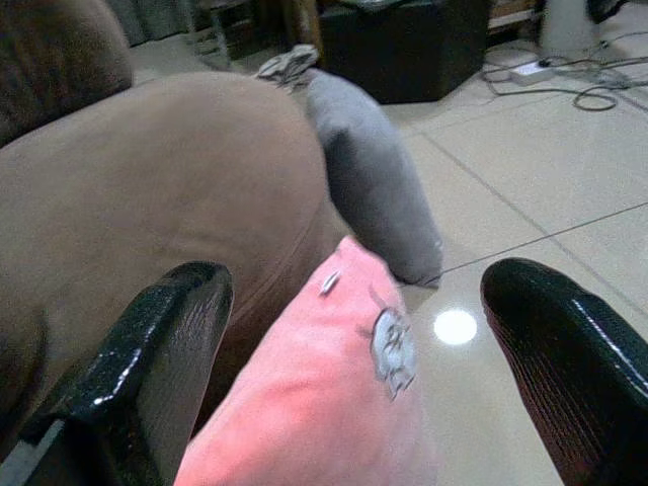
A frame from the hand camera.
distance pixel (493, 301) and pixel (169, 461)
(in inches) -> ~2.9 inches
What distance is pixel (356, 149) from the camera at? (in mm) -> ~593 millimeters
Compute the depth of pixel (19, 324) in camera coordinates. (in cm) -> ~29.6 centimeters
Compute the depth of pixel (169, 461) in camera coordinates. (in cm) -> ~7.2 centimeters
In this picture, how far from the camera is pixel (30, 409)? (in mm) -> ~306 millimeters
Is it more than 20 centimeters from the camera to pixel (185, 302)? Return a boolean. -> false
